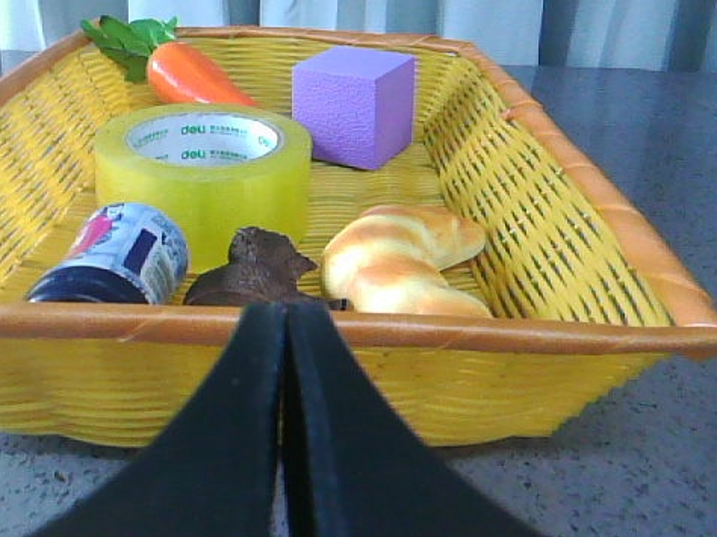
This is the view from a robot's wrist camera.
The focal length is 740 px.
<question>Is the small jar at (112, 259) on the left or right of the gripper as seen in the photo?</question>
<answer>left</answer>
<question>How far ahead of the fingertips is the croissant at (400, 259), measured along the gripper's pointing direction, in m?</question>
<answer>0.172 m</answer>
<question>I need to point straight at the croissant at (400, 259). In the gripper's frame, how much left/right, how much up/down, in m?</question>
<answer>right: 0.043 m / down: 0.066 m</answer>
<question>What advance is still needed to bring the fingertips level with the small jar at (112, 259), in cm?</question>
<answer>14.4 cm</answer>
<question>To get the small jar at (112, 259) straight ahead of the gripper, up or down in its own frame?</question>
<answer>down</answer>
